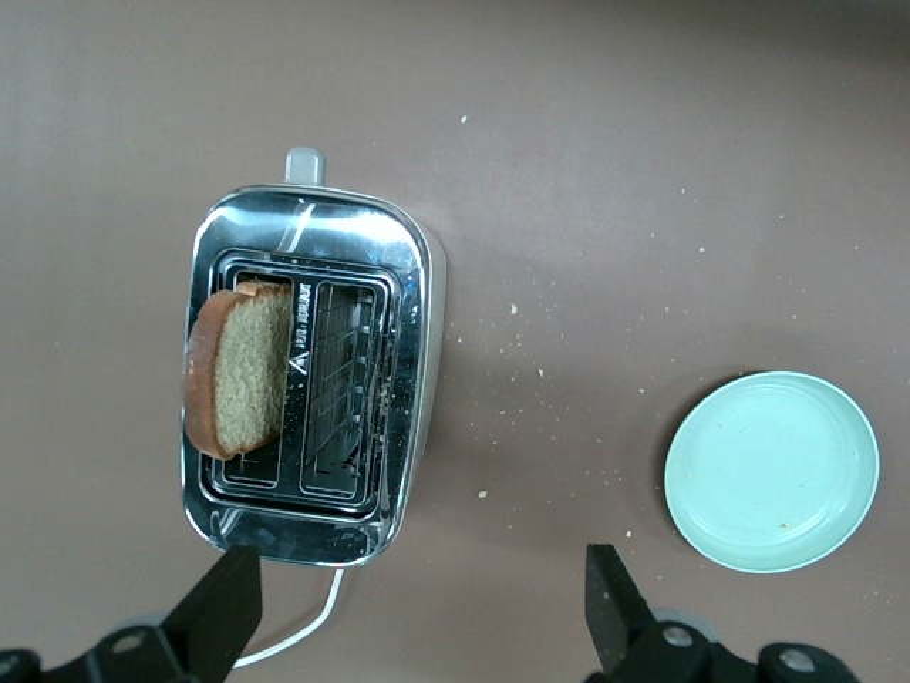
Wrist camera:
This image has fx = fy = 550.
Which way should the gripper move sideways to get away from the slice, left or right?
right
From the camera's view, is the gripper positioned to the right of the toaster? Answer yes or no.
yes
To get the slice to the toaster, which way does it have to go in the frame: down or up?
down
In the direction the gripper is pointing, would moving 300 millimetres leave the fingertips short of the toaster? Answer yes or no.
no
